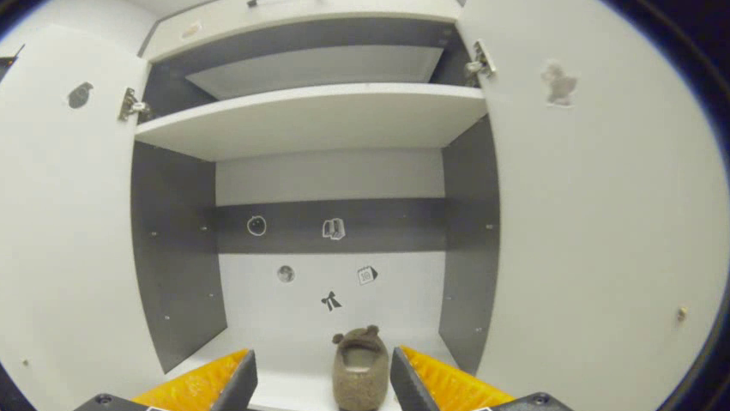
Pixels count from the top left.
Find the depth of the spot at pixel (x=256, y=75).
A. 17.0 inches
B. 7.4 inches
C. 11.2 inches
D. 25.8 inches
A
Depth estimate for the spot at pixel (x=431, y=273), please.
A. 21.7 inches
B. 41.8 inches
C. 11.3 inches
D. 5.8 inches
A
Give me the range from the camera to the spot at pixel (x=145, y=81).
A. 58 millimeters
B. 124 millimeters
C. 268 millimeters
C
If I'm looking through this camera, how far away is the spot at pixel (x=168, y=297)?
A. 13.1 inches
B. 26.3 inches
A
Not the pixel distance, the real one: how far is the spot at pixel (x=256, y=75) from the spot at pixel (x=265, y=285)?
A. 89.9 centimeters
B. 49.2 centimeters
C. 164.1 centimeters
B
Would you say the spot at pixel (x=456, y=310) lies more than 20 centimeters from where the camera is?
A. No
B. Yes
B
